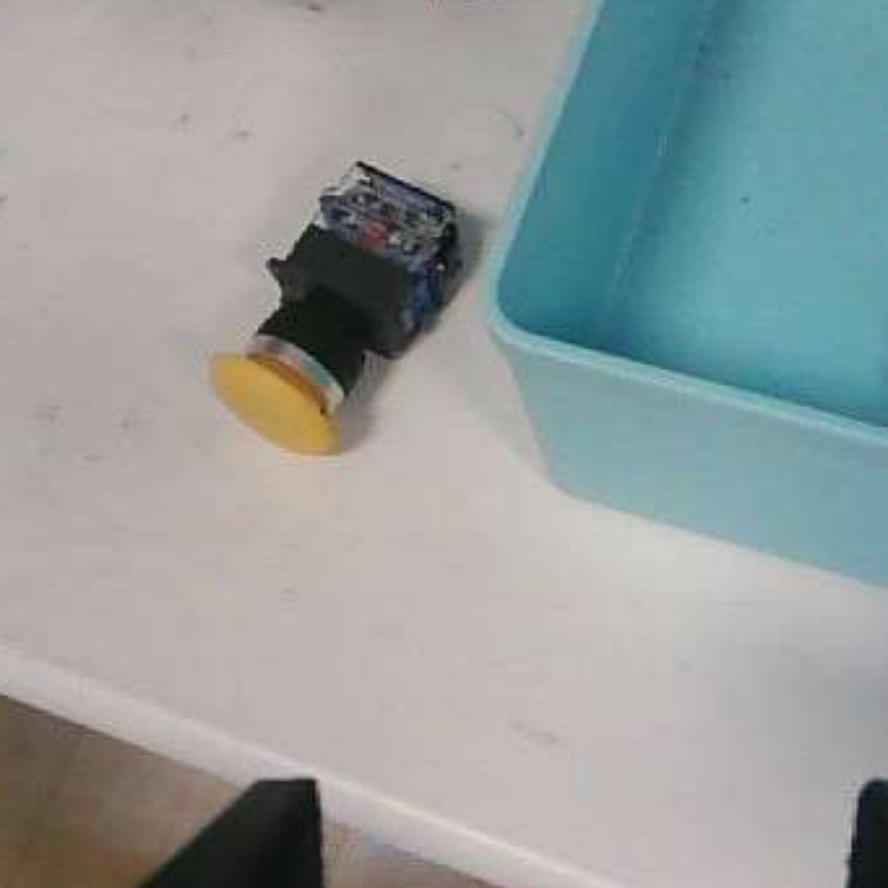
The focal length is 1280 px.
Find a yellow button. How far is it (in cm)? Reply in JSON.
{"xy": [264, 391], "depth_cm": 34.0}
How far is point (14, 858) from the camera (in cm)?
104.1
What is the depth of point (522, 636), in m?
0.349
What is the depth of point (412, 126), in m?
0.402
